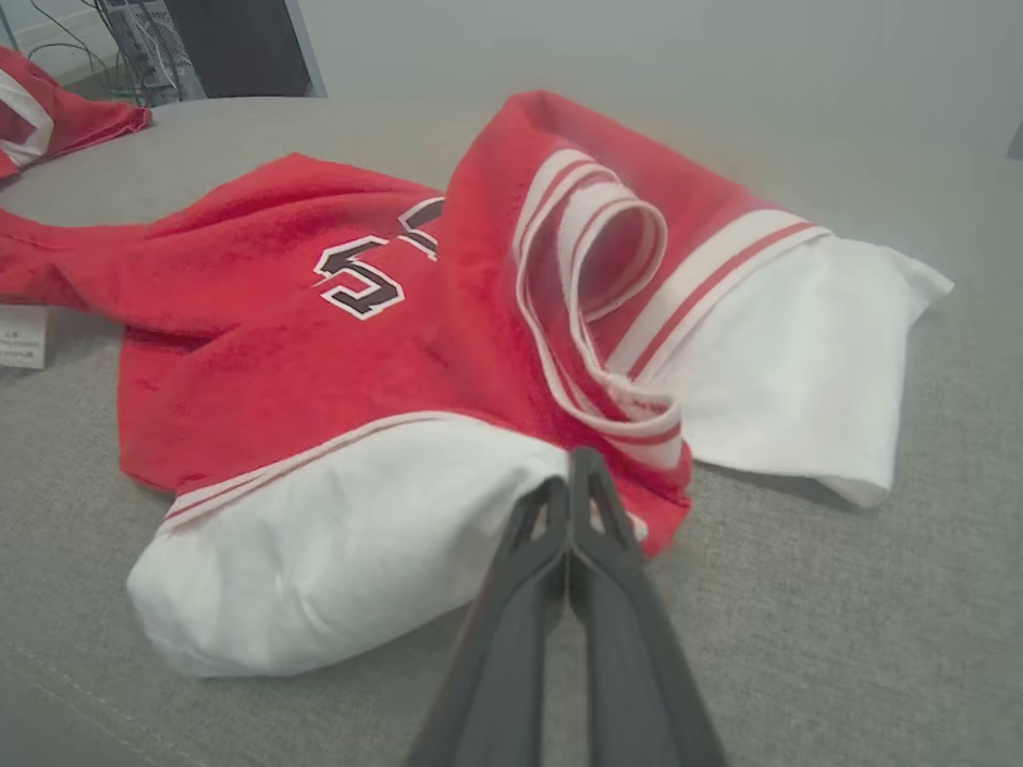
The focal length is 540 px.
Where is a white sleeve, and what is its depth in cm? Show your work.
Location: (781, 376)
Opposite edges: (697, 324), (902, 387)
Span in the image = √((902 − 697)² + (387 − 324)²) = 214 px
Real span ≈ 7.0 cm
Distance = focal length × real span / span in the image = 540 × 7.0 / 214 = 17.7 cm
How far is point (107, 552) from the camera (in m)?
0.19
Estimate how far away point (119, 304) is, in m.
0.23
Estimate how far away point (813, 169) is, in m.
0.32
